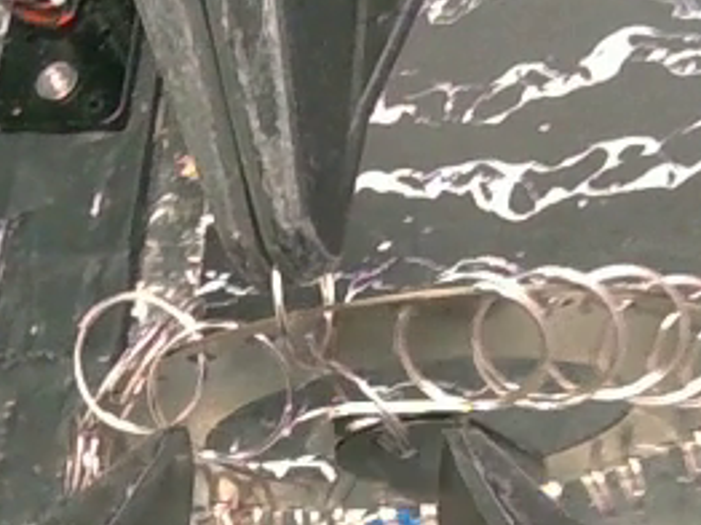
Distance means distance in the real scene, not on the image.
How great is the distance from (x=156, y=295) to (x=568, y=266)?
180 mm

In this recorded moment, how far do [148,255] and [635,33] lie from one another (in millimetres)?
238

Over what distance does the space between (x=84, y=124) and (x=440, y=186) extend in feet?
0.565

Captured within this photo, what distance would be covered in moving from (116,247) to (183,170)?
0.050 metres

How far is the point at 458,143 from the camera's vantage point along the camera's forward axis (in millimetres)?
460

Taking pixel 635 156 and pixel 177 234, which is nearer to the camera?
pixel 635 156

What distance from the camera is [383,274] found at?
17.43 inches

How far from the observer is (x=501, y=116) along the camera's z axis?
0.462 metres

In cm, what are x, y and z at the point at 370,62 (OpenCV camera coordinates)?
(0.3, -2.8, 15.2)

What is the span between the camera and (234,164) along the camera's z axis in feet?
0.434

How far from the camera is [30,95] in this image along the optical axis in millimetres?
507

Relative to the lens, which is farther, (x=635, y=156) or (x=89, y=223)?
(x=89, y=223)

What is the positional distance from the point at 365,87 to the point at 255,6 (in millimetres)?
28

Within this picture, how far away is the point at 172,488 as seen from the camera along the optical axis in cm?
13.7

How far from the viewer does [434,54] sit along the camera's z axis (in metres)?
0.481

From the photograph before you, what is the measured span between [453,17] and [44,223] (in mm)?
211

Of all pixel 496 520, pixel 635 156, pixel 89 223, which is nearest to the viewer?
pixel 496 520

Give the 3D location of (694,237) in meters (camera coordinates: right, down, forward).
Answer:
(0.138, -0.010, 0.425)

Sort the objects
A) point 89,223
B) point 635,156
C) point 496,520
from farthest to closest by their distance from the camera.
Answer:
point 89,223, point 635,156, point 496,520

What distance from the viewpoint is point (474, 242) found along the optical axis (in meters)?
0.440

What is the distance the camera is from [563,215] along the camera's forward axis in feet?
1.439

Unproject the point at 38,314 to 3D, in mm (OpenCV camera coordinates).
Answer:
(-140, 24, 466)
